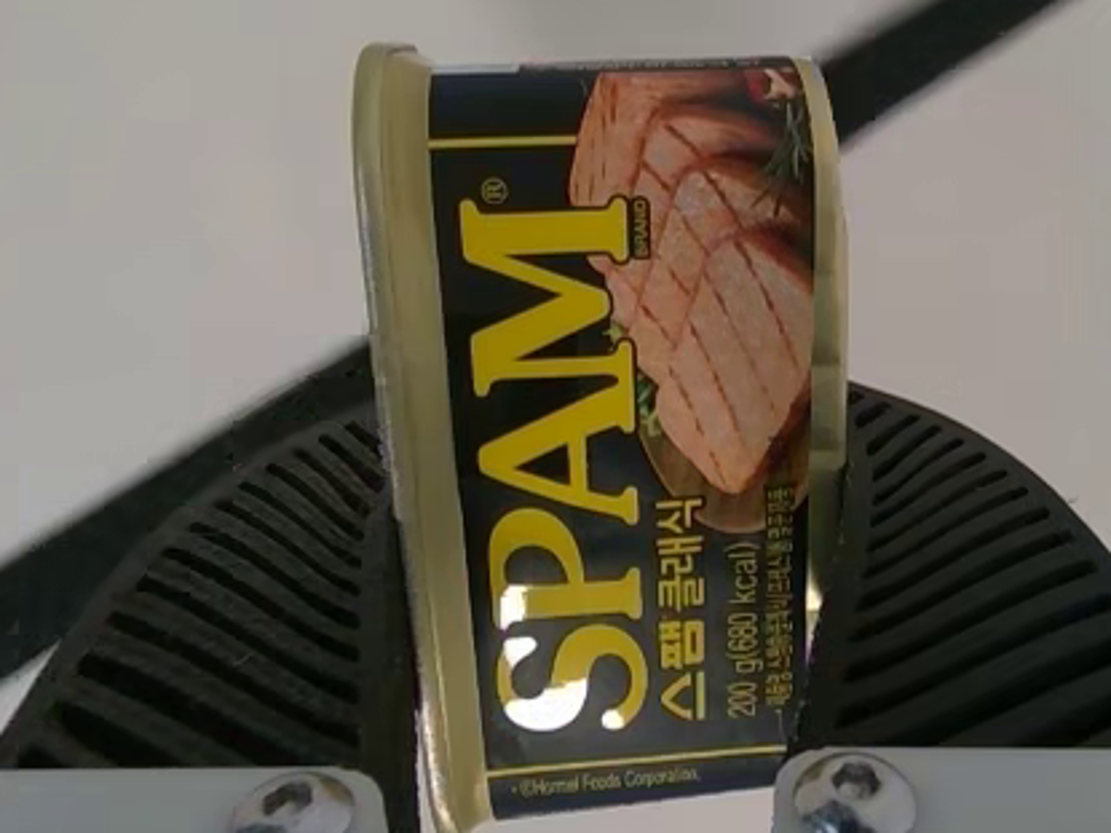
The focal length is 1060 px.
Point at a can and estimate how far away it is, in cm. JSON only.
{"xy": [606, 245], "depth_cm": 9.8}
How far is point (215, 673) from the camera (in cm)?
8.2
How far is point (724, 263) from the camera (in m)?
0.100
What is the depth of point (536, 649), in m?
0.104
